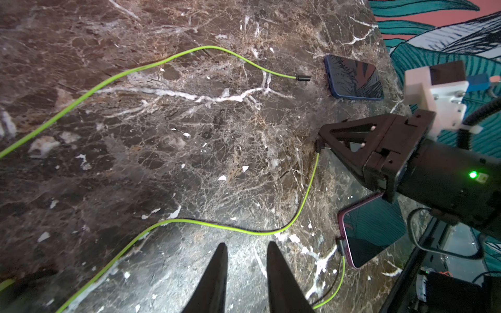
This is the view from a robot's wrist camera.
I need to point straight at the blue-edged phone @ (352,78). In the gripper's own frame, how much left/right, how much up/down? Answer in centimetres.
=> Right: 19.3 centimetres, up: 5.4 centimetres.
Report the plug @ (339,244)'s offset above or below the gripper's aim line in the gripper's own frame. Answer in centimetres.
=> Down: 12.2 centimetres.
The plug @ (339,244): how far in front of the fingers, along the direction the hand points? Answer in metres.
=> Roughly 0.094 metres.
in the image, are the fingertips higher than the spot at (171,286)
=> Yes.
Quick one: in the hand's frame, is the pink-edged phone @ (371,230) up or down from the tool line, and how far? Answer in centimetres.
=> Down: 12.9 centimetres.
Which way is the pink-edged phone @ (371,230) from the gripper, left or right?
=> Right.
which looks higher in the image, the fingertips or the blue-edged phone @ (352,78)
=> The blue-edged phone @ (352,78).
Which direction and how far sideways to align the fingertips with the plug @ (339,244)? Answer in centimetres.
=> Right: 12.5 centimetres.
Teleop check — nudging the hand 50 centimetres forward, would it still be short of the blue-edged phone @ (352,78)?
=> No.
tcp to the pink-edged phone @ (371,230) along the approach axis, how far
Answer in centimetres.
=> Roughly 12.2 centimetres.
